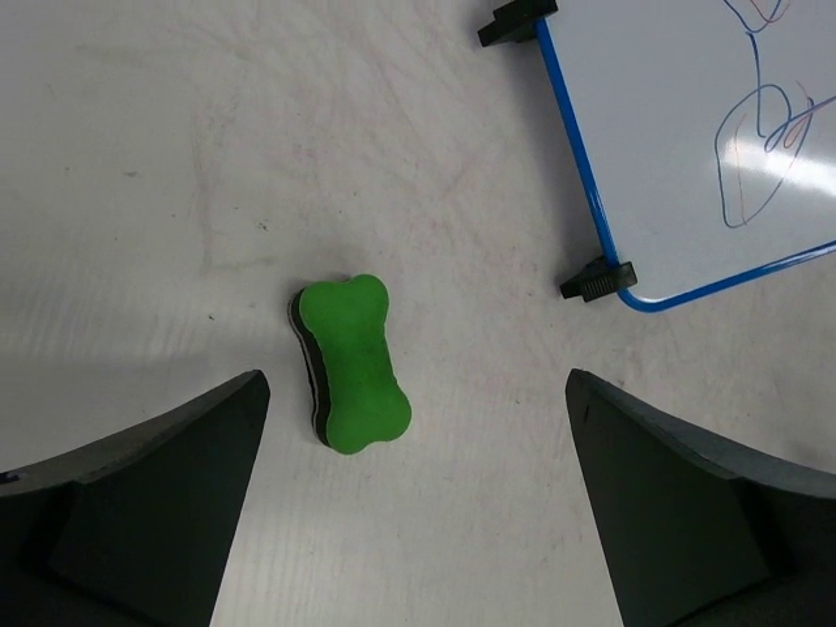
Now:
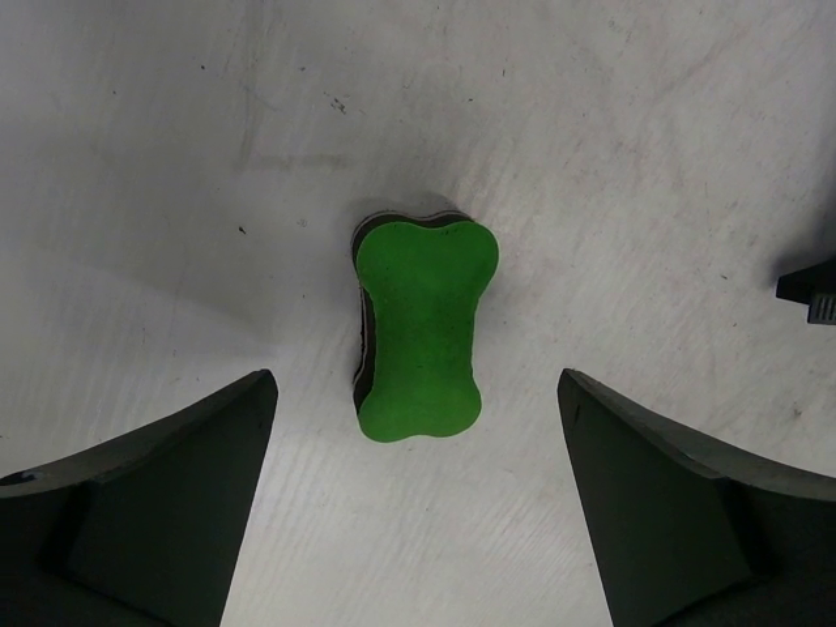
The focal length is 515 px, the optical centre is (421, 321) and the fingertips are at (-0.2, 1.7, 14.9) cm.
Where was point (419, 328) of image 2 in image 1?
[351, 352]
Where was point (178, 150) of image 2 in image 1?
[161, 269]
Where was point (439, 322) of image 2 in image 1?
[363, 345]
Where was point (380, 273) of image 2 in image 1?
[317, 317]
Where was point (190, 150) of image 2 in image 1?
[169, 268]
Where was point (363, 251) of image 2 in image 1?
[302, 304]
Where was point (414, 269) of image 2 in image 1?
[338, 309]
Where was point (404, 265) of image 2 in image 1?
[331, 308]
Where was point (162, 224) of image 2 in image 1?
[154, 321]
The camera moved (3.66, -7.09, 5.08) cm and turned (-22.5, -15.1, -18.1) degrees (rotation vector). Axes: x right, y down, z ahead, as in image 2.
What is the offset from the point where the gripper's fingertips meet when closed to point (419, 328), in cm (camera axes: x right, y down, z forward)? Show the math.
Match in image 1: (351, 352)
Lens distortion: small
Without the rotation = (351, 352) rotated by (22.5, 15.1, 18.1) degrees = (514, 143)
Disparity in y = 143 - 328 = -185 px
Pixels from centre = 143 - 321 = -178 px
Depth = (focal length × move down - pixels from centre × move ahead) / disparity = (515 × (-7.09) - (-178) × 5.08) / (-185) = (-3651.35 - (-904.24)) / (-185) = -2747.11 / (-185) = 14.8 cm
Right of the camera = (x - centre x) × depth / focal length = (419 - 421) × 14.8 / 515 = -0.1 cm
Down from the camera = (y - centre y) × depth / focal length = (328 - 321) × 14.8 / 515 = 0.2 cm
Offset = (right, down, depth) - fingertips = (-0.1, 0.2, 14.8) - (-0.2, 1.7, 14.9) = (0.1, -1.5, -0.1) cm
If I closed now, would that point be between the fingertips? maybe
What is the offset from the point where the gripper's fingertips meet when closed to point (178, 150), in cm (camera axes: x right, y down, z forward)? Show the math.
Match in image 1: (161, 269)
Lens distortion: small
Without the rotation = (161, 269) rotated by (22.5, 15.1, 18.1) degrees = (351, -4)
Disparity in x = 351 - 178 = 173 px
Pixels from centre = 351 - 421 = -70 px
Depth = (focal length × move right - pixels from centre × move ahead) / disparity = (515 × 3.66 - (-70) × 5.08) / 173 = (1884.9 - (-355.6)) / 173 = 2240.5 / 173 = 13.0 cm
Right of the camera = (x - centre x) × depth / focal length = (178 - 421) × 13.0 / 515 = -6.1 cm
Down from the camera = (y - centre y) × depth / focal length = (150 - 321) × 13.0 / 515 = -4.3 cm
Offset = (right, down, depth) - fingertips = (-6.1, -4.3, 13.0) - (-0.2, 1.7, 14.9) = (-5.9, -6.0, -1.9) cm
If I closed now, would that point be between the fingertips? no
